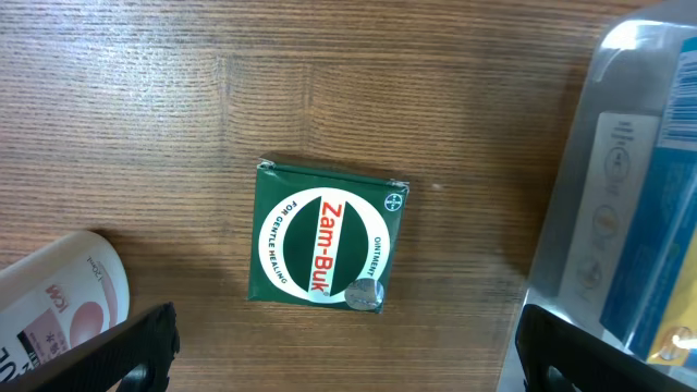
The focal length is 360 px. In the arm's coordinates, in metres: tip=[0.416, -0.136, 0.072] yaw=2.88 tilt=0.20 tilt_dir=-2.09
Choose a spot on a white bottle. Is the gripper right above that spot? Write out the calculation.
White bottle: at (63, 286)
Where the gripper would land: (340, 241)
Gap right in the image ≈ -0.107 m
Gap up in the image ≈ -0.012 m
Image right, in the arm's axes = (cos(yaw), sin(yaw)) = (cos(2.88), sin(2.88)) = (-0.966, 0.259)
Image up, in the arm's axes = (-sin(yaw), cos(yaw)) = (-0.259, -0.966)
Move = gap right × image right + gap up × image up = -0.107 × (-0.966, 0.259) + (-0.012) × (-0.259, -0.966) = (0.106, -0.016) m
Target = tip + move = (0.416, -0.136) + (0.106, -0.016) = (0.522, -0.152) m
Distance to move = √(0.106² + (-0.016)²) = 0.107 m
Lined up (within 0.02 m)? 0.107 ≥ 0.02, so no
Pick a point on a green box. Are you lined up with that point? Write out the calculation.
Green box: at (328, 212)
Where the gripper would land: (340, 241)
Gap right in the image ≈ -0.005 m
Gap up in the image ≈ 0.013 m
Image right, in the arm's axes = (cos(yaw), sin(yaw)) = (cos(2.88), sin(2.88)) = (-0.966, 0.259)
Image up, in the arm's axes = (-sin(yaw), cos(yaw)) = (-0.259, -0.966)
Move = gap right × image right + gap up × image up = -0.005 × (-0.966, 0.259) + 0.013 × (-0.259, -0.966) = (0.001, -0.014) m
Target = tip + move = (0.416, -0.136) + (0.001, -0.014) = (0.417, -0.150) m
Distance to move = √(0.001² + (-0.014)²) = 0.014 m
Lined up (within 0.02 m)? 0.014 < 0.02, so yes
